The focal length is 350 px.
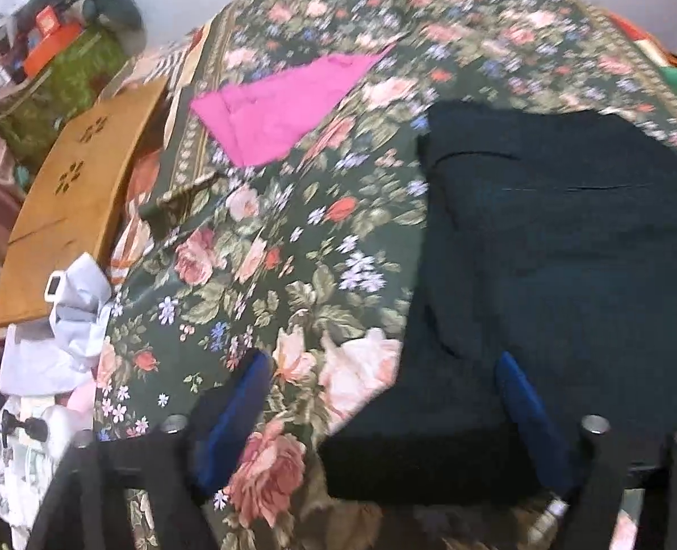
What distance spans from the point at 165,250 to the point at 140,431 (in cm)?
16.4

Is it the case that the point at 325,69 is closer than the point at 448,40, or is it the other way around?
the point at 448,40

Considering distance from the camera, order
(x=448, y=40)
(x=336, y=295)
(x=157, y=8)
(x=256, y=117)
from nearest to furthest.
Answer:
1. (x=336, y=295)
2. (x=448, y=40)
3. (x=256, y=117)
4. (x=157, y=8)

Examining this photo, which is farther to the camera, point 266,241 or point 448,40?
point 448,40

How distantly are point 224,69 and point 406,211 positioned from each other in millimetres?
424

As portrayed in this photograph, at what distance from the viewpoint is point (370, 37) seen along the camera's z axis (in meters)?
0.484

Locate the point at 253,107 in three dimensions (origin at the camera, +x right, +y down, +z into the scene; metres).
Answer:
(-0.112, -0.208, 0.395)

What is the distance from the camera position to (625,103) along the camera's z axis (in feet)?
0.876

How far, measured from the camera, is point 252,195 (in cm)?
32.3

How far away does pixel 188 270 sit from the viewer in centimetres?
30.1

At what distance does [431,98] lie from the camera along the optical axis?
283mm

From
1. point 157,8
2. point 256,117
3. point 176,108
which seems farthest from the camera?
point 157,8

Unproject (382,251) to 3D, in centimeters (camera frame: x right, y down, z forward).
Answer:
(2.4, -1.3, 19.3)

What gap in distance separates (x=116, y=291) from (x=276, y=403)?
34.6 cm

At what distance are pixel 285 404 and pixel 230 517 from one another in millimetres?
70

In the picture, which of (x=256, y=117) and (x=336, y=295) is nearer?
(x=336, y=295)

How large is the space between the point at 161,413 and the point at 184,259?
140mm

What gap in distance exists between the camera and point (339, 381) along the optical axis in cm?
16.3

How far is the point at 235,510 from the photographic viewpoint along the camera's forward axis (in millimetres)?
141

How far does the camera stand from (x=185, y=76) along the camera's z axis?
503mm

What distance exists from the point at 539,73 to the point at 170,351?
472 mm

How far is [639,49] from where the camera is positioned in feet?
0.967

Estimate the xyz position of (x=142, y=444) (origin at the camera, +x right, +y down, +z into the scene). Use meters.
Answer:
(-0.049, 0.041, 0.069)
